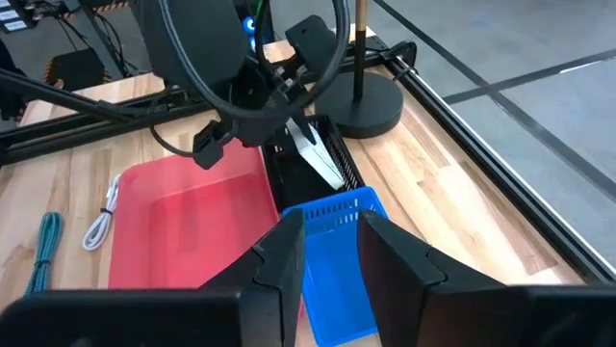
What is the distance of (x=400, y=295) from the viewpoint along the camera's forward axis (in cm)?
7.2

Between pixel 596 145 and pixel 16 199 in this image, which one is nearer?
pixel 16 199

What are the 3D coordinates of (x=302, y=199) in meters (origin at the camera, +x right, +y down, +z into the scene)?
(-0.004, 0.035, 0.407)

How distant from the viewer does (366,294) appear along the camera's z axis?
1.150 ft

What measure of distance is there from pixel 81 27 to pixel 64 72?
3.495 feet

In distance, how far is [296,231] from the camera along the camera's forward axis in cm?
8.5

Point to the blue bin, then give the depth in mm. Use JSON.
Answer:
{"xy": [336, 255], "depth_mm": 382}

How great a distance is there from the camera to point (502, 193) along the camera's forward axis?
1.374 ft

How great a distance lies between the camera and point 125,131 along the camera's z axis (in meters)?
0.56

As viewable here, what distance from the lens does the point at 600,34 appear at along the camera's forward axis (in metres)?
2.06

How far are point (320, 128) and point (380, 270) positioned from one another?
40.8 centimetres

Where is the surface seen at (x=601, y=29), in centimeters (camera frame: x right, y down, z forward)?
(198.7, -95.5, 209.6)

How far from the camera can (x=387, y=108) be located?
51.1cm

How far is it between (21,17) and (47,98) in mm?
1241

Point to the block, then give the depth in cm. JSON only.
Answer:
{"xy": [313, 149], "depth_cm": 35.8}

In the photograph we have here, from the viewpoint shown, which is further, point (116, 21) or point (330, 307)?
point (116, 21)

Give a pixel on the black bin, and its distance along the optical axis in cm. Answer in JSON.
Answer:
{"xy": [288, 178], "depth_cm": 42.5}

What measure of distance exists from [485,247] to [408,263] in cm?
36.8

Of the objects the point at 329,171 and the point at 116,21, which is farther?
the point at 116,21

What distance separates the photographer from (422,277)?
6.4 centimetres
